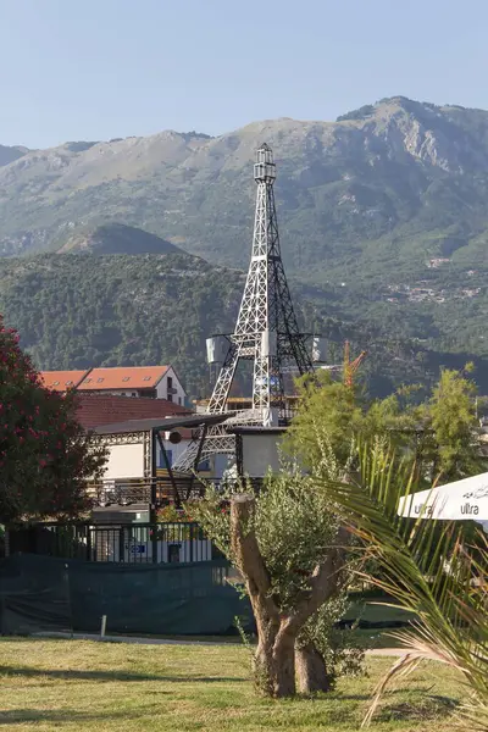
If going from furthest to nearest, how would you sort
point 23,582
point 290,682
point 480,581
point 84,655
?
1. point 23,582
2. point 84,655
3. point 290,682
4. point 480,581

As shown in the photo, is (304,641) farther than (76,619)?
No

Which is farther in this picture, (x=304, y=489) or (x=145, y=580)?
(x=145, y=580)

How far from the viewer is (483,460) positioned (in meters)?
47.9

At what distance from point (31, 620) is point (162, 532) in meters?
7.15

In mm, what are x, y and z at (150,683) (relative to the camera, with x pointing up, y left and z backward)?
(-4160, 1222, -15953)

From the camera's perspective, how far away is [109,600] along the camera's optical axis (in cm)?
2331

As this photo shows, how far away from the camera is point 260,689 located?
12.9 m

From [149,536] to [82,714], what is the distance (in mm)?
16681

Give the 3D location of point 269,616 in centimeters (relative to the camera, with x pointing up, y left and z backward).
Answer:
(-258, -26, -1256)

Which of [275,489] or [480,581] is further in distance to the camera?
[275,489]

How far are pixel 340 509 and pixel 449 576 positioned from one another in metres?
0.66

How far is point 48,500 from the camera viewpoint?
27.4 m

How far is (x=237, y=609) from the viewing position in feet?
78.3

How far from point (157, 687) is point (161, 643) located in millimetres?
6761

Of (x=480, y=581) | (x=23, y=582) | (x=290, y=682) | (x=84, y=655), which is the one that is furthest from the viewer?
(x=23, y=582)

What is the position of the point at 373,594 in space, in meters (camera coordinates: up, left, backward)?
(-5.82, -3.31, -31.03)

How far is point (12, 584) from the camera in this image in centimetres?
2267

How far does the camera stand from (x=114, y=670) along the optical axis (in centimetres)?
1755

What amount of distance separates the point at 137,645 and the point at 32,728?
9163mm

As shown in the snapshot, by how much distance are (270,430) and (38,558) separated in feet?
95.4

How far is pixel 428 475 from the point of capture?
4591 centimetres

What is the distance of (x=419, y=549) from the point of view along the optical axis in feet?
18.2
